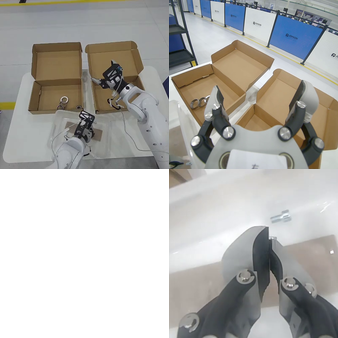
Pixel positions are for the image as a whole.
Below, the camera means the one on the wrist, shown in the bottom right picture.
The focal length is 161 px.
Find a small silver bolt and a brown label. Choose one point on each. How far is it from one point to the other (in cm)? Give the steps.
Small silver bolt: at (281, 219), depth ≈ 18.1 cm
Brown label: at (314, 266), depth ≈ 17.5 cm
Difference in the image plane ≈ 6.4 cm
Depth difference = 18.1 - 17.5 = 0.6 cm
Straight-line distance = √(difference in the image plane² + depth difference²) = √(6.4² + 0.6²) = 6.4 cm
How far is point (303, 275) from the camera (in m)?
0.10
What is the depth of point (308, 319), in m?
0.07
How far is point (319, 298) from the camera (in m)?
0.09
